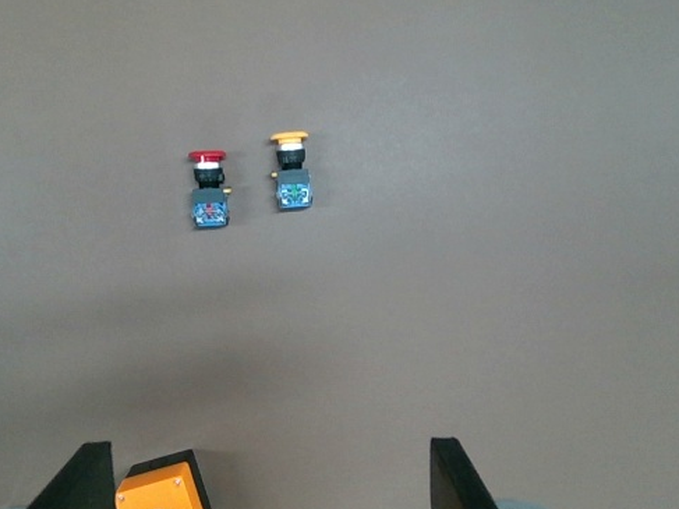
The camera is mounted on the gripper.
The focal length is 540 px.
The spot at pixel (62, 41) — depth? Answer: about 53.5 cm
Guess how far the orange box @ (162, 506) is from the lens. Answer: about 52.2 cm
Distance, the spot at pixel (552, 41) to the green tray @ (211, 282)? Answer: not in the image
If I drew a straight line from the spot at pixel (161, 292) to the spot at pixel (438, 279), how long would it be? Answer: about 29.9 cm
